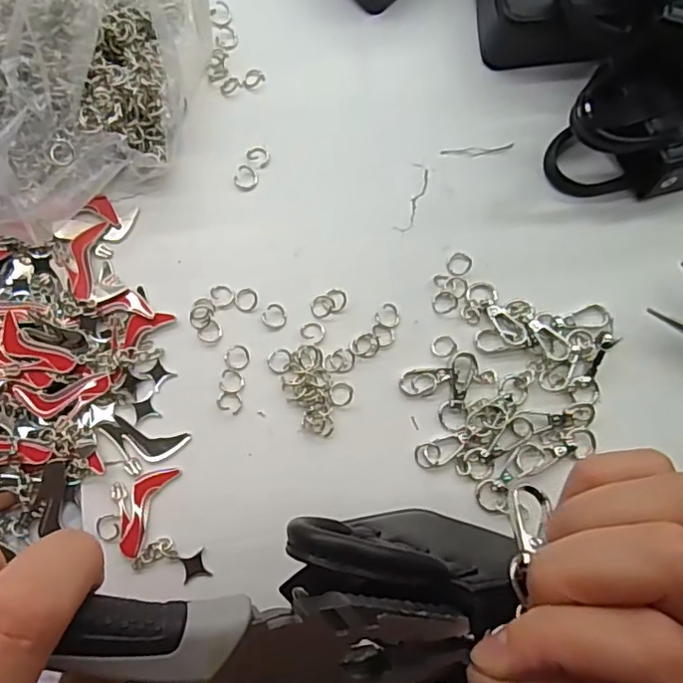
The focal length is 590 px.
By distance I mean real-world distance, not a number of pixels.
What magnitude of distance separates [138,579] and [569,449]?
218mm

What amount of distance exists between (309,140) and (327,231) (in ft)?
0.185

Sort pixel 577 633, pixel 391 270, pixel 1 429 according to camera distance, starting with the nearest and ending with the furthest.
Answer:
pixel 577 633
pixel 1 429
pixel 391 270

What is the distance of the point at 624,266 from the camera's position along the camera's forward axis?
1.115 ft

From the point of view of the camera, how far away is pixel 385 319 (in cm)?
31.4

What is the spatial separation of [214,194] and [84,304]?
0.309ft

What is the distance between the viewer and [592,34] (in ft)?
1.087

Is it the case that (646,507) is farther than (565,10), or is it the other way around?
(565,10)

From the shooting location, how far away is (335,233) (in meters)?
0.326

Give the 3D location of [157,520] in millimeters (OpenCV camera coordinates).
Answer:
(-90, 87, 272)

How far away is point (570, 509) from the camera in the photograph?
166 millimetres

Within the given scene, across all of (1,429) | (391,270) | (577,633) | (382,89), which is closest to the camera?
(577,633)

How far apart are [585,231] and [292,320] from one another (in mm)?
168

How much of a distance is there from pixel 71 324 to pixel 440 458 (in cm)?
19.9

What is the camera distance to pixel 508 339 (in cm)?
31.4

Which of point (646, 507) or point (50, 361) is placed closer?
point (646, 507)

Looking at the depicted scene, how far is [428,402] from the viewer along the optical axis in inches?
11.96

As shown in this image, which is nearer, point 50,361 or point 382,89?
point 50,361

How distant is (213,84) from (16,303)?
0.167 metres

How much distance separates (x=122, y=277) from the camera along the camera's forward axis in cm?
30.3

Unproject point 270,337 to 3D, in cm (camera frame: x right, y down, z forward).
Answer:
(-3.9, -0.2, 30.4)

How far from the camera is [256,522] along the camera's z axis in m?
0.280

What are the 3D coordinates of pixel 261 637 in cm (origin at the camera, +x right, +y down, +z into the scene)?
(-2.1, 7.4, 14.2)
